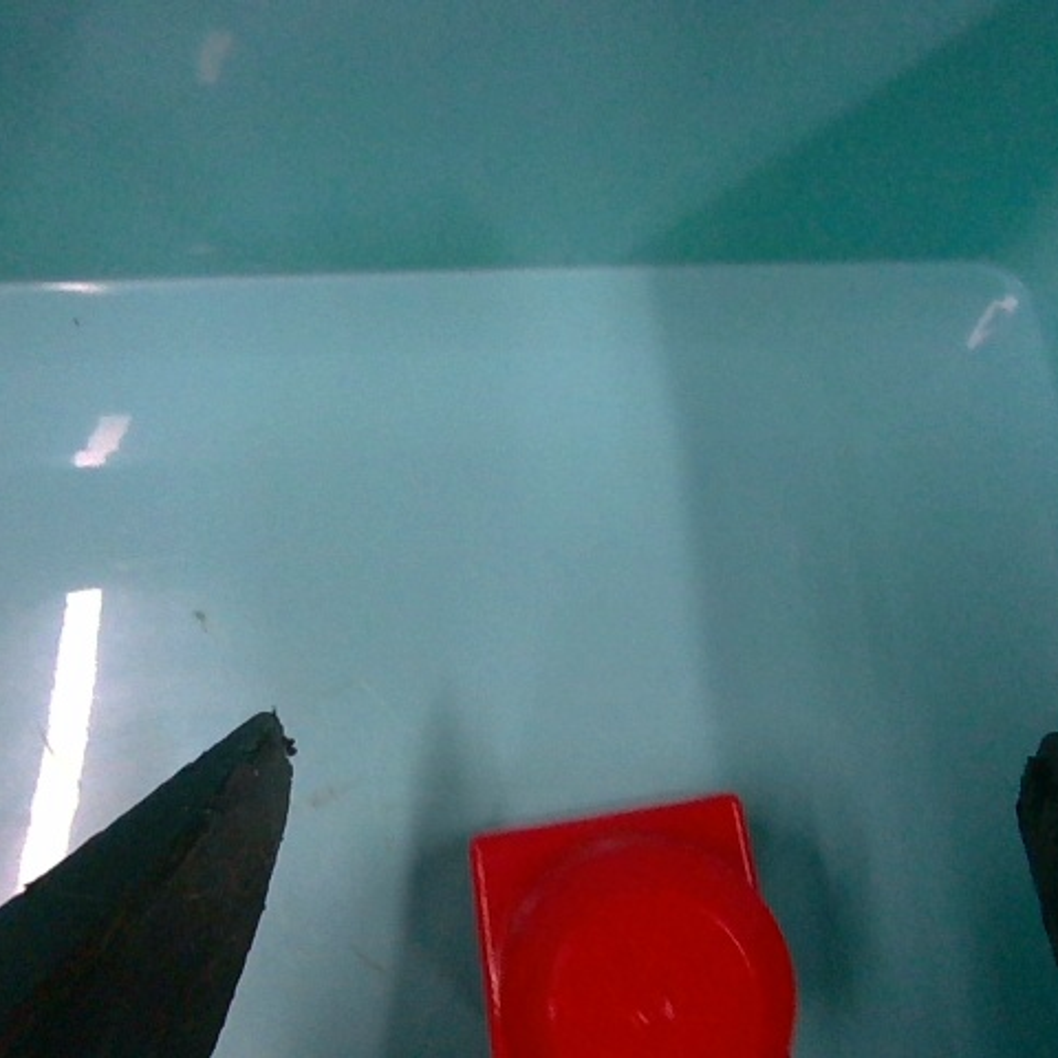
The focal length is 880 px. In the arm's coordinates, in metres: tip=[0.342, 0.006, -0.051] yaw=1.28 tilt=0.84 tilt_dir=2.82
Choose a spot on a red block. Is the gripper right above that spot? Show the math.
Red block: pixel (629, 937)
Where the gripper would land: (630, 771)
Offset right in the picture ≈ -0.002 m
Offset up in the picture ≈ -0.020 m
Picture right, in the arm's axes = (cos(yaw), sin(yaw)) = (cos(1.28), sin(1.28)) = (0.287, 0.958)
Picture up, in the arm's axes = (-sin(yaw), cos(yaw)) = (-0.958, 0.287)
Move = offset right * picture right + offset up * picture up = -0.002 * (0.287, 0.958) + (-0.020) * (-0.958, 0.287) = (0.019, -0.008) m
Goal = tip + move = (0.342, 0.006) + (0.019, -0.008) = (0.361, -0.002) m
Length of the move = sqrt(0.019^2 + (-0.008)^2) = 0.021 m
Lined up (within 0.02 m)? 0.021 >= 0.02, so no
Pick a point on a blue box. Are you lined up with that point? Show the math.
Blue box: pixel (521, 488)
Where the gripper would land: (630, 771)
Offset right in the picture ≈ -0.018 m
Offset up in the picture ≈ 0.046 m
Picture right, in the arm's axes = (cos(yaw), sin(yaw)) = (cos(1.28), sin(1.28)) = (0.287, 0.958)
Picture up, in the arm's axes = (-sin(yaw), cos(yaw)) = (-0.958, 0.287)
Move = offset right * picture right + offset up * picture up = -0.018 * (0.287, 0.958) + 0.046 * (-0.958, 0.287) = (-0.049, -0.004) m
Goal = tip + move = (0.342, 0.006) + (-0.049, -0.004) = (0.293, 0.002) m
Length of the move = sqrt((-0.049)^2 + (-0.004)^2) = 0.049 m
Lined up (within 0.02 m)? 0.049 >= 0.02, so no
